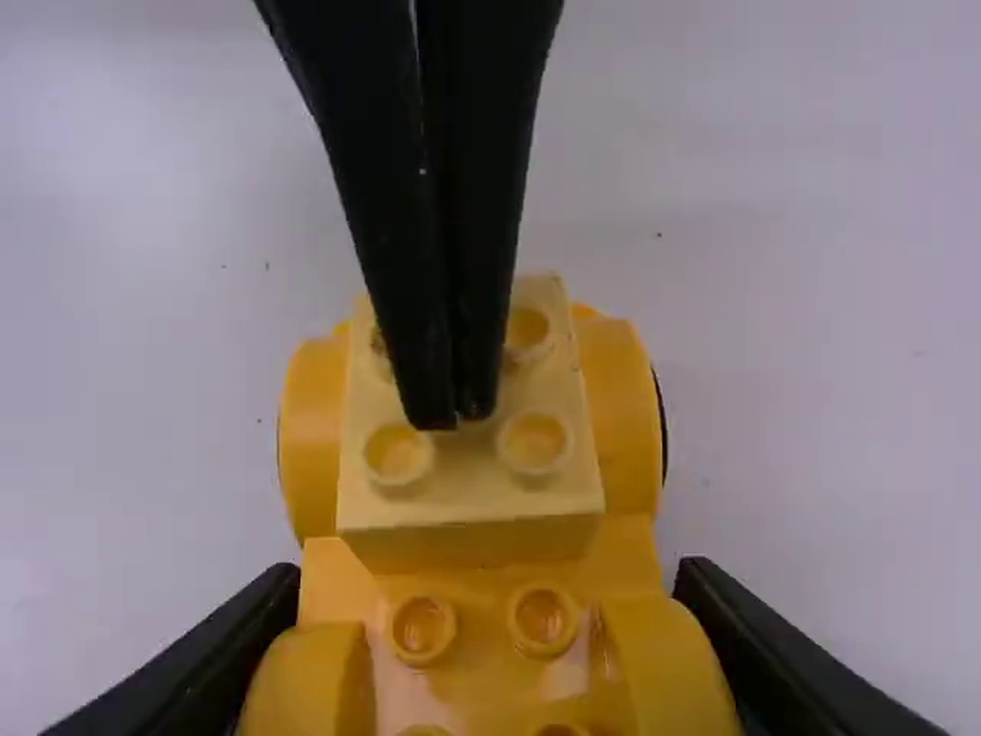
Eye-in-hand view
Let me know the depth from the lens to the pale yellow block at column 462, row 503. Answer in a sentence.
The camera sees the pale yellow block at column 462, row 503 at a depth of 74 mm.
